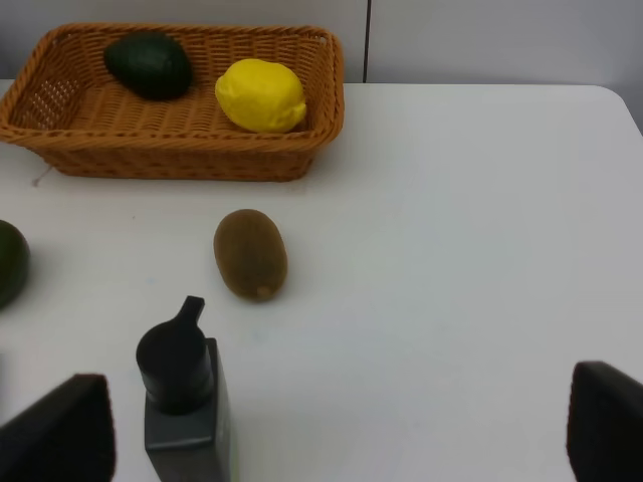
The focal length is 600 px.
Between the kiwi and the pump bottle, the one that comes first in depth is the pump bottle.
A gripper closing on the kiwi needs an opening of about 0.052 m.
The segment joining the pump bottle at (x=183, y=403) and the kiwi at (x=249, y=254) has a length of 0.183 m.
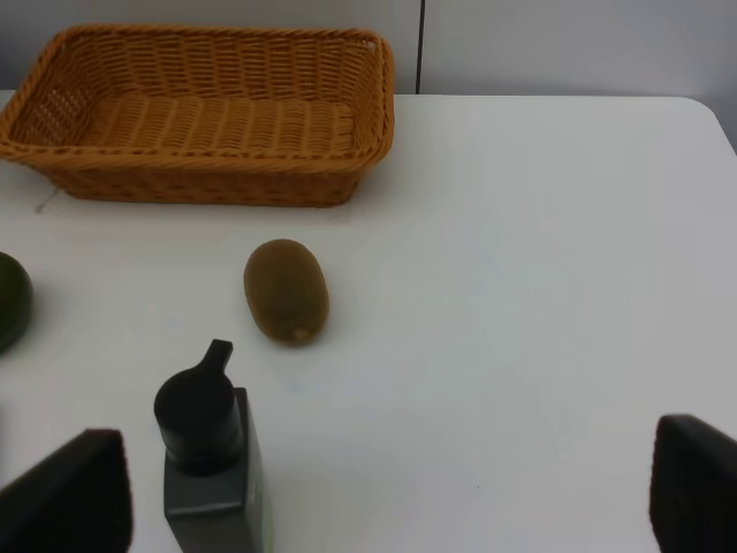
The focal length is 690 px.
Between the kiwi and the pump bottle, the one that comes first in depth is the pump bottle.
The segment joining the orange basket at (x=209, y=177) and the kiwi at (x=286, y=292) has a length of 0.133 m.
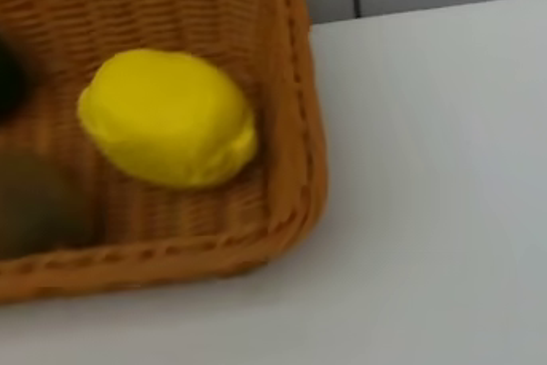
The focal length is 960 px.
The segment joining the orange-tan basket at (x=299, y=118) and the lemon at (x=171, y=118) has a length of 0.058 m.
